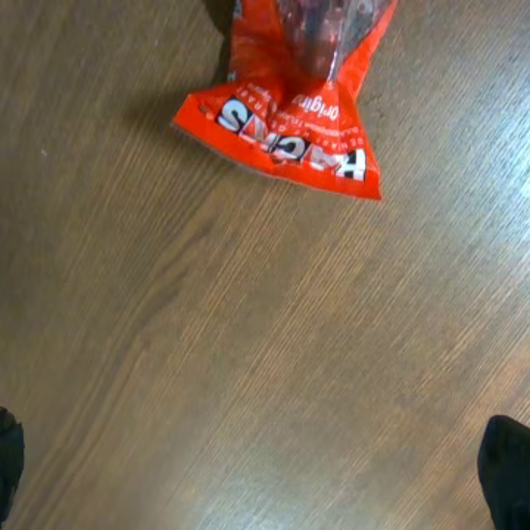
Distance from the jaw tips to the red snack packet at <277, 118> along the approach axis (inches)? 7.2 inches along the approach axis.
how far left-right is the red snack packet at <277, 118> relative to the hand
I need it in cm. My estimate is 1.3 centimeters right.
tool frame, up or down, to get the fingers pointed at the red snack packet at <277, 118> It's up.
